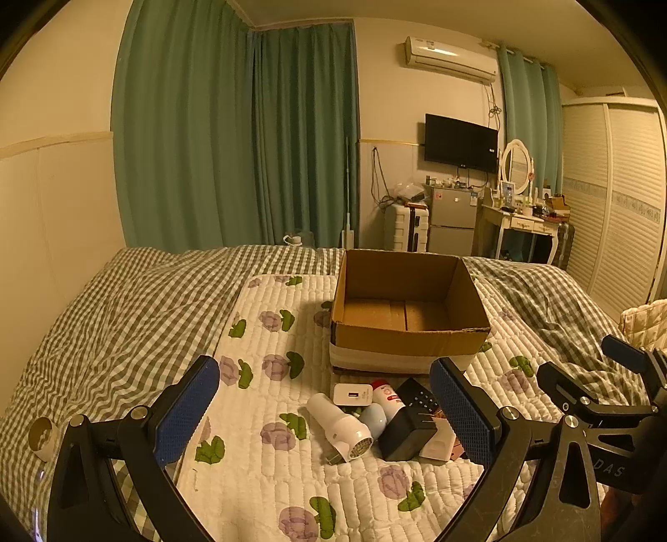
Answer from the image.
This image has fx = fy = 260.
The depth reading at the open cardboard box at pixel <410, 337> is 30 cm.
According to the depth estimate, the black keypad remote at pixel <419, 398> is 32 cm from the camera.
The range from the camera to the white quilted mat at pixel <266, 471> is 22 cm.
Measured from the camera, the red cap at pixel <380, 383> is 33 cm away.
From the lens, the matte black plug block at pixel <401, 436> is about 24 cm away.
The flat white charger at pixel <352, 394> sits 30 cm from the camera.
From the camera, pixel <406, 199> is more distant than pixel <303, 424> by 151 cm.
